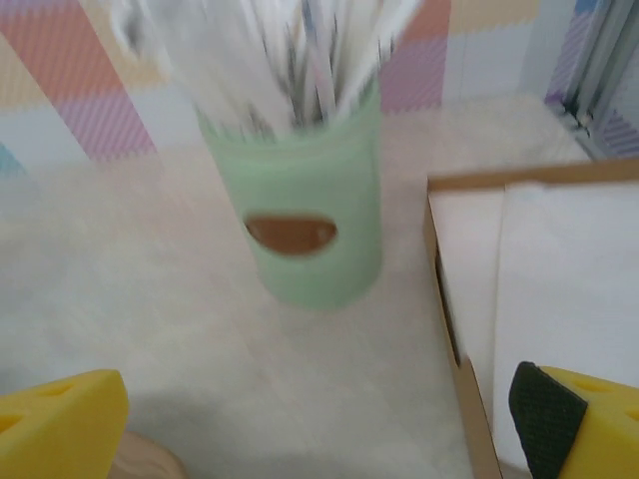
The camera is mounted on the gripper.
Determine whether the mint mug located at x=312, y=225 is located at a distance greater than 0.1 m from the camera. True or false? true
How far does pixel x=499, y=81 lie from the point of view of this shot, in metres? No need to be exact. It's roughly 0.45 m from the lens.
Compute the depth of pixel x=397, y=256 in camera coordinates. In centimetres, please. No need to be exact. Pixel x=397, y=256 sits about 33 cm away.
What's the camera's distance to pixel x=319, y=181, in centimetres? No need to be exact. 21 cm from the camera.
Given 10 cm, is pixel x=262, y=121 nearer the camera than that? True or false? false
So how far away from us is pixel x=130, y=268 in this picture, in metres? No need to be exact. 0.36 m, roughly.
